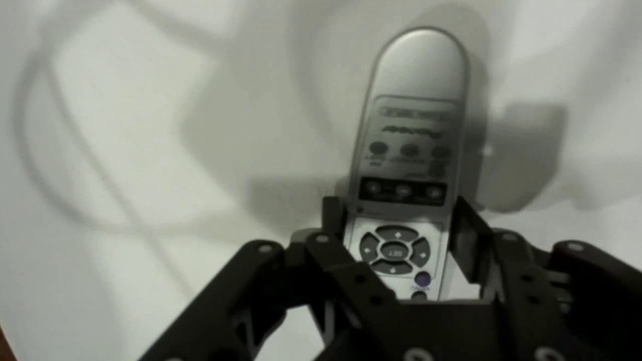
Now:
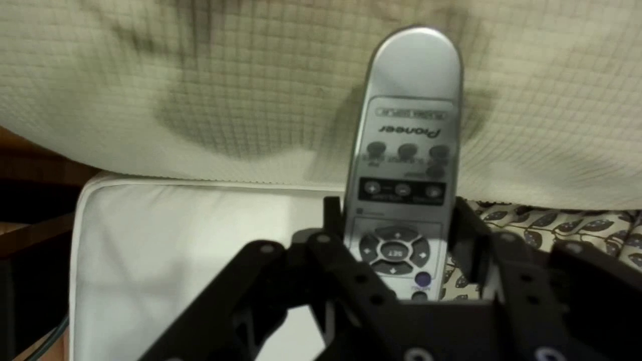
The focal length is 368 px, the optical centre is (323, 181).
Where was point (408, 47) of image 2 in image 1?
moved
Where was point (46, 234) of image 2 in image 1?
out of view
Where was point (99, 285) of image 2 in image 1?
out of view
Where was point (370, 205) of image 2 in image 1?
moved
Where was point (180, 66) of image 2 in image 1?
out of view
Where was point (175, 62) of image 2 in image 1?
out of view
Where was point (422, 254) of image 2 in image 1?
moved
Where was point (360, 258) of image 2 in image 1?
moved
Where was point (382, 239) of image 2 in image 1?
moved
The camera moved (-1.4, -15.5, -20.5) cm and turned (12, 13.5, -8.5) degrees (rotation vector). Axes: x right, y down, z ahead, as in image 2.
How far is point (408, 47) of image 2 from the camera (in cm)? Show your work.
Same point in image 1: it moved, so can't triangulate
Depth by eye ≈ 14.1 cm
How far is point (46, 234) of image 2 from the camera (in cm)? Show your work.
Same point in image 1: out of view, so can't triangulate
Depth by eye ≈ 37.8 cm
